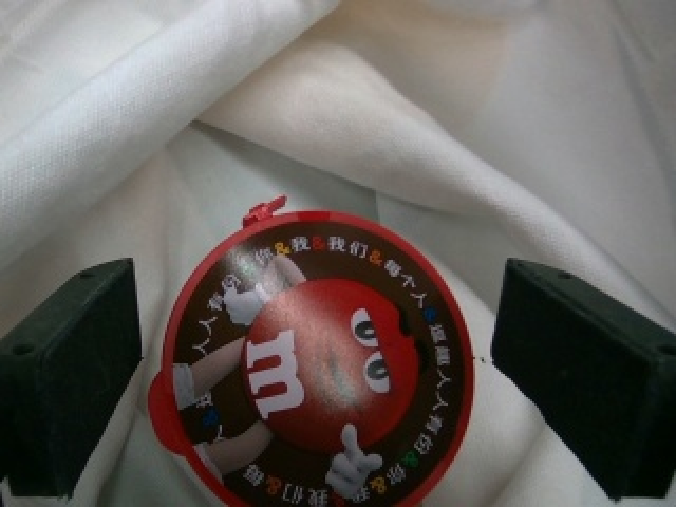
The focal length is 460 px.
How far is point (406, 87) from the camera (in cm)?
16.0
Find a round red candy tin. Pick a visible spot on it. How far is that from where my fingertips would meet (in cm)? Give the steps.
Where the fingertips would meet: pixel (314, 288), depth ≈ 11.2 cm
Round red candy tin: pixel (311, 391), depth ≈ 8.7 cm
Forward = object depth - fingertip depth = 8.7 - 11.2 = -2.5 cm
Right of the fingertips ≈ -0.2 cm
Down from the fingertips ≈ 1.8 cm
Distance = √(forward² + right² + down²) = √((-2.5)² + (-0.2)² + 1.8²) = 3.1 cm
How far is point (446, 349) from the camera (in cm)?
9.4
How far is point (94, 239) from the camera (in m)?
0.147
